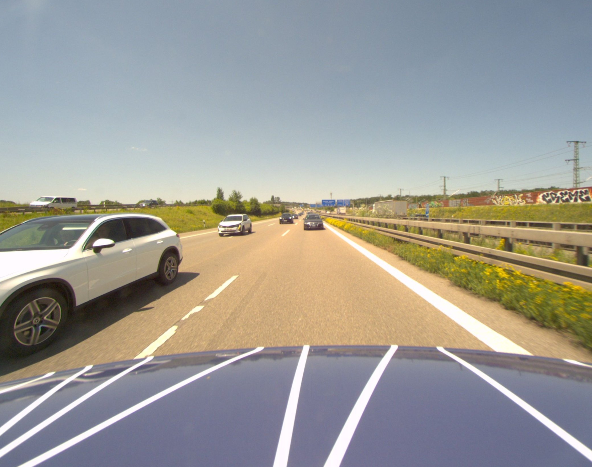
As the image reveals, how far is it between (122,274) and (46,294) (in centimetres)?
130

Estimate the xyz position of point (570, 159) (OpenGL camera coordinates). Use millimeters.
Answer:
(48172, 12989, -42882)

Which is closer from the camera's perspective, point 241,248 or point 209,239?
point 241,248

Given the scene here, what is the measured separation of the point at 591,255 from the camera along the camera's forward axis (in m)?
3.22

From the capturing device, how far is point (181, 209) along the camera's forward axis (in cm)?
4910

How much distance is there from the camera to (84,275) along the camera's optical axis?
12.8ft

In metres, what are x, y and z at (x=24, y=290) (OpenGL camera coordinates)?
(-3.10, -0.64, -3.16)

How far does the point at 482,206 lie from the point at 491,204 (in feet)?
5.19

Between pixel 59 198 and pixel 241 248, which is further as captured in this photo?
pixel 59 198

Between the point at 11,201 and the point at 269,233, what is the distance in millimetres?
37229

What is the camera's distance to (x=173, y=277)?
20.6 ft

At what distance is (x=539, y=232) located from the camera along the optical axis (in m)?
6.66

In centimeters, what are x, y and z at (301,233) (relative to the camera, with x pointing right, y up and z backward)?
(48, 4, -2087)

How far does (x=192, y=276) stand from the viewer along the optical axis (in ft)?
24.8

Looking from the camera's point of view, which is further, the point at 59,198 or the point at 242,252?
the point at 59,198

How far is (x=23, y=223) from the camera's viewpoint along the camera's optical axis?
803 inches

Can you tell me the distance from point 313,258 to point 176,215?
3919cm

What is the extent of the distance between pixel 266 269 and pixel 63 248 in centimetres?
457

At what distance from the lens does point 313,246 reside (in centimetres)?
1283

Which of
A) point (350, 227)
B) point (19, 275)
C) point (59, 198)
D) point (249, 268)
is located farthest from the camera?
point (59, 198)

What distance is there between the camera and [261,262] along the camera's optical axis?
9209mm

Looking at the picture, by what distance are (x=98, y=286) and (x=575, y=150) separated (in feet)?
218

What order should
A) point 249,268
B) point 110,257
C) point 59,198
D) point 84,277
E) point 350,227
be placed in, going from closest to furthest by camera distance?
point 84,277, point 110,257, point 249,268, point 350,227, point 59,198
